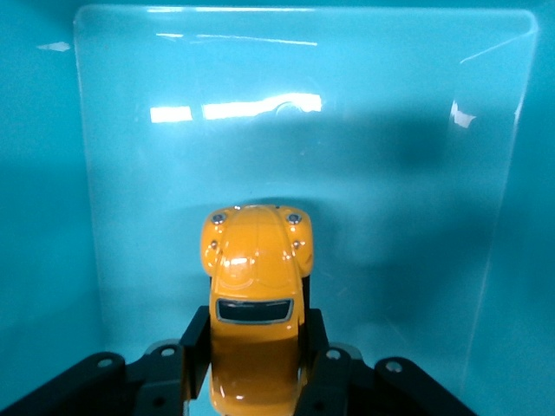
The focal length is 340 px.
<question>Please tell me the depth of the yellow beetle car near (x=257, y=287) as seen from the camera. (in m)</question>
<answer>0.129m</answer>
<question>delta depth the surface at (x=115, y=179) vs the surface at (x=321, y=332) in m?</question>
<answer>0.049m</answer>
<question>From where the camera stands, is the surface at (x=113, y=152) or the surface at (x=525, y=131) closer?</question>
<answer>The surface at (x=525, y=131)</answer>
